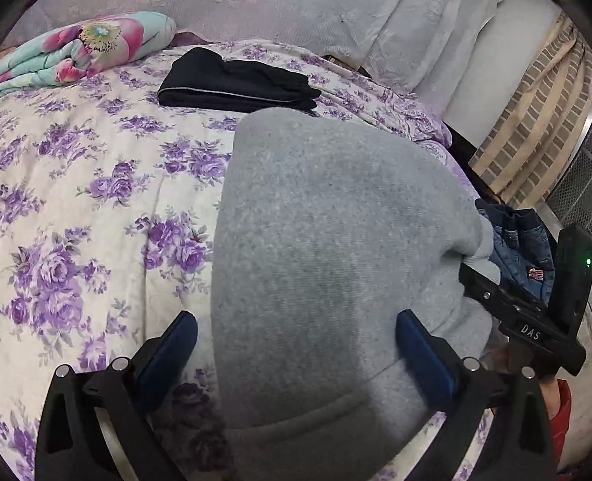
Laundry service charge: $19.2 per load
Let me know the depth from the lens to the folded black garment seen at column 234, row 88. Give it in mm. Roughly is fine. about 304 mm
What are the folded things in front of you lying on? A white sheet with purple flowers
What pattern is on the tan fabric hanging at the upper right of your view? It has rows of darker brown rectangles, a bit like bricks.
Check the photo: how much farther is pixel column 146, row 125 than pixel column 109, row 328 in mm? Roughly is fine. about 115 mm
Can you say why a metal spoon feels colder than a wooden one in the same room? Metal conducts heat away from the hand faster than wood does.
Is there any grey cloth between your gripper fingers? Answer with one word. Yes
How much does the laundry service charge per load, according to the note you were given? $19.2 per load
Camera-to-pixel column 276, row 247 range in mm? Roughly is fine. about 107 mm
